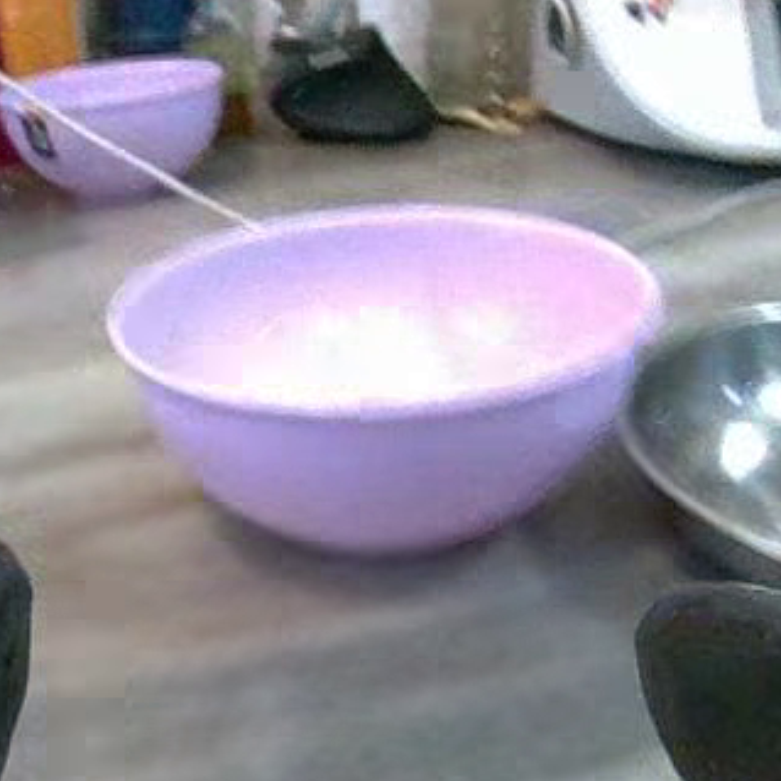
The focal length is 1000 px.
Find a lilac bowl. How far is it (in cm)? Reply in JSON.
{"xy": [380, 370], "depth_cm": 30.5}
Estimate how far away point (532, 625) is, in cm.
23.3
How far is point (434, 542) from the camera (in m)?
0.245
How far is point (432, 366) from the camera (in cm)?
30.5
